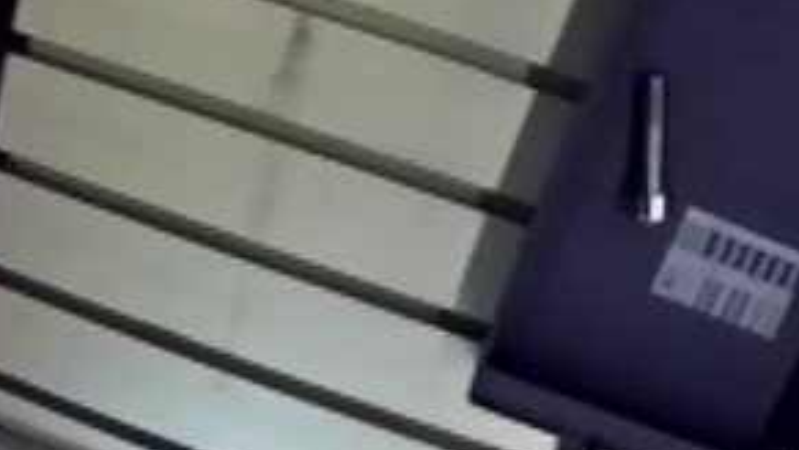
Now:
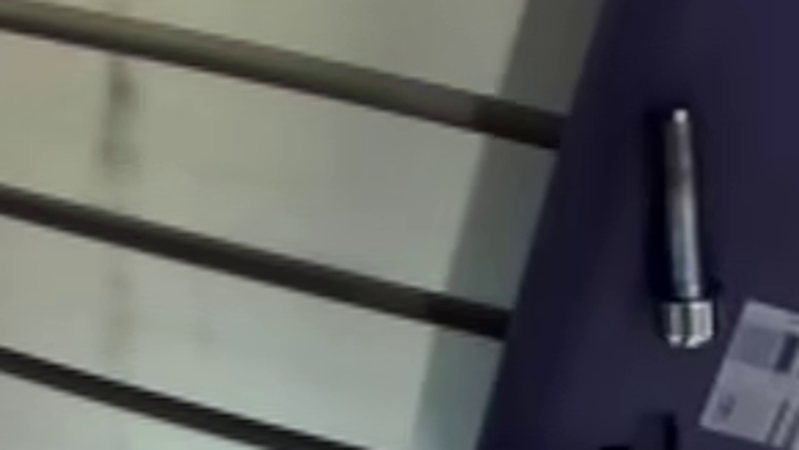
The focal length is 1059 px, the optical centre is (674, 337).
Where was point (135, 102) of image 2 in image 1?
[310, 45]
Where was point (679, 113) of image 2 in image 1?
[656, 79]
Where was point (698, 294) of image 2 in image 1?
[657, 190]
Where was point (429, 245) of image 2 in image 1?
[490, 158]
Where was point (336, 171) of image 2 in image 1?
[437, 104]
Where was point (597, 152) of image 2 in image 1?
[605, 102]
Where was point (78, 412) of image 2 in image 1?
[212, 264]
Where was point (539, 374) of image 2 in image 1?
[551, 246]
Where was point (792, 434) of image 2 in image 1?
[711, 303]
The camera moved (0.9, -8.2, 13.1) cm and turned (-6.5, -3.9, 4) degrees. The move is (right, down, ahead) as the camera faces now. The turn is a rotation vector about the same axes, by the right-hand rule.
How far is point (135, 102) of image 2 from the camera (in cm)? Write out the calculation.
In image 1: (310, 45)
Lens distortion: too large to triangulate
Estimated depth ≈ 22.0 cm
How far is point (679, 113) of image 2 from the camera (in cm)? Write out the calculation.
In image 1: (656, 79)
Lens distortion: small
Corrected for the turn = (656, 79) rotated by (6.5, 3.9, -4) degrees = (706, -53)
Parallax in y = -53 − 113 = -166 px
Pixels from centre = -53 − 337 = -390 px
Depth = (focal length × move down − pixels from centre × move ahead) / parallax = (1059 × (-8.2) − (-390) × 13.1) / (-166) = (-8683.8 − (-5109)) / (-166) = -3574.8 / (-166) = 21.5 cm
